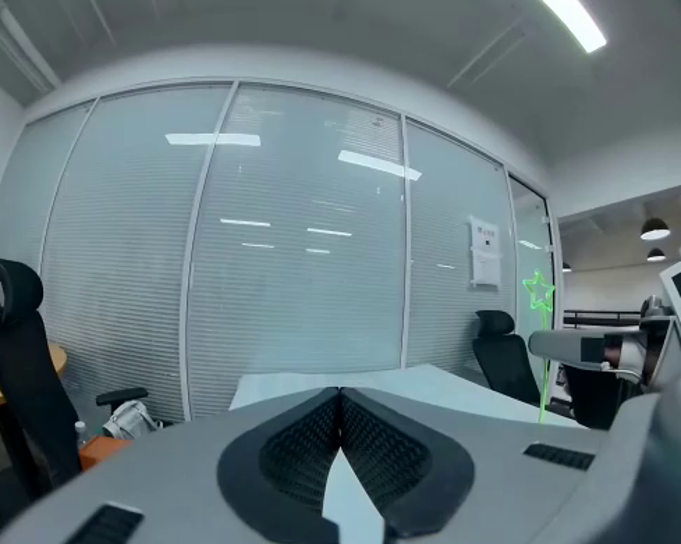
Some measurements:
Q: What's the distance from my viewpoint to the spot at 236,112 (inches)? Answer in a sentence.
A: In this image, the depth of the spot at 236,112 is roughly 39.1 inches.
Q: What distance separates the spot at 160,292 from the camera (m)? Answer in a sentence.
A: From the lens, the spot at 160,292 is about 0.819 meters away.
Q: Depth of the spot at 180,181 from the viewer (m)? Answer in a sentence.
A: From the viewpoint of this photo, the spot at 180,181 is 0.887 meters away.
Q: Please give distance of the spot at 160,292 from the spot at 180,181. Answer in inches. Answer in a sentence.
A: The spot at 160,292 and the spot at 180,181 sit about 22.2 inches from each other.
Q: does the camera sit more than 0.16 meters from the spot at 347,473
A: Yes.
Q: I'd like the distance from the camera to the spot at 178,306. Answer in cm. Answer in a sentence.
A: The distance between the lens and the spot at 178,306 is 83.6 centimeters.
